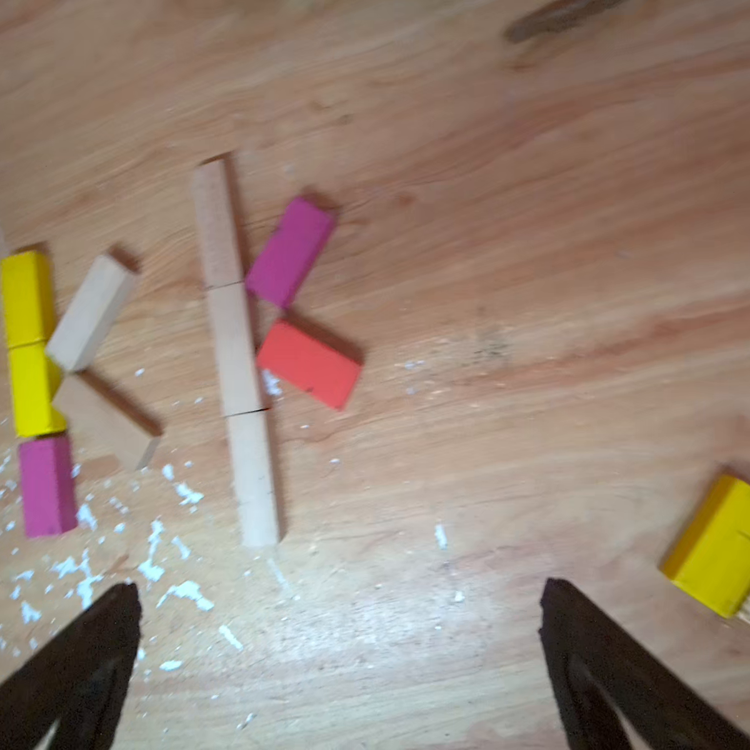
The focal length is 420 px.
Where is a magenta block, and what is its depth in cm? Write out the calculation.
Pixel: (277, 274)
Endpoints: (263, 298), (315, 207)
Span in the image = √((315 - 263)² + (298 - 207)²) = 105 px
Actual span ≈ 6.1 cm
Depth = focal length × actual span / span in the image = 420 × 6.1 / 105 = 24.4 cm
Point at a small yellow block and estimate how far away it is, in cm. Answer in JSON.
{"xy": [719, 555], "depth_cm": 21.2}
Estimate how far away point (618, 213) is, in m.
0.240
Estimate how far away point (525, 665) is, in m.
0.240
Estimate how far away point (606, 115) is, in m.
0.243
